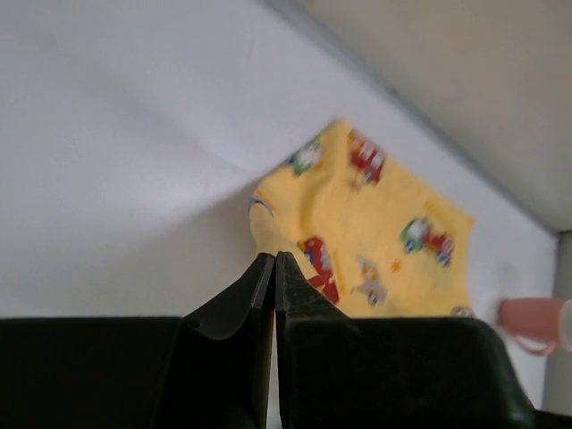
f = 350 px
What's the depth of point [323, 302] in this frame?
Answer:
8.9cm.
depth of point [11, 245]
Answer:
27.8cm.
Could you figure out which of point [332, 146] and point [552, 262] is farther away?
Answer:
Point [552, 262].
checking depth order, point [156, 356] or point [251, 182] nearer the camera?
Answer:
Point [156, 356].
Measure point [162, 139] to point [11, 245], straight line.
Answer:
15.6cm.
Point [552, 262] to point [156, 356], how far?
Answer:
95.4cm.
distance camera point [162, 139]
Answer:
34.7cm.
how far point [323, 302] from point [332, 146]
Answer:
38.8cm.
